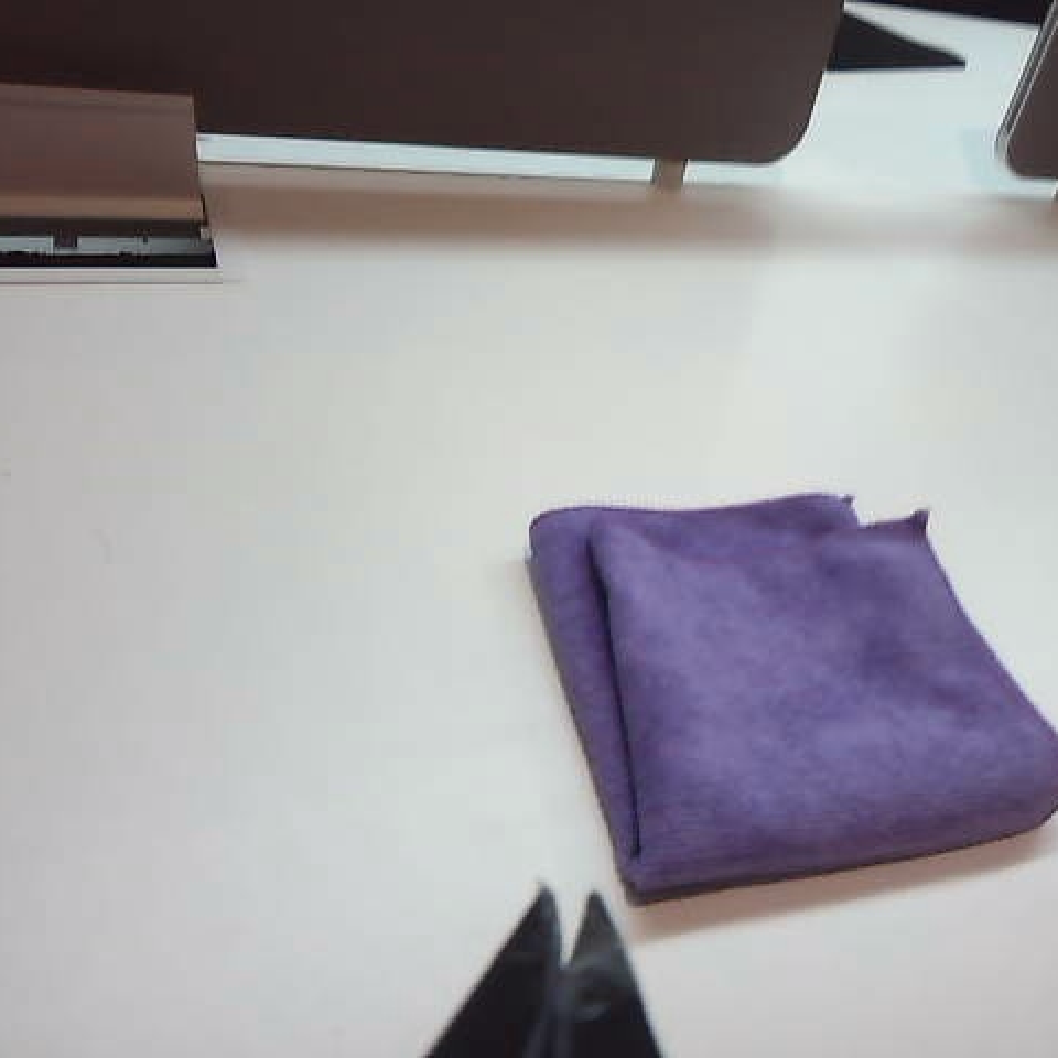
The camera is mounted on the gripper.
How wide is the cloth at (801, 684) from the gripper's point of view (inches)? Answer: ~6.1 in
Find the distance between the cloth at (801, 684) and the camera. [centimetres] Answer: ~34.7 cm
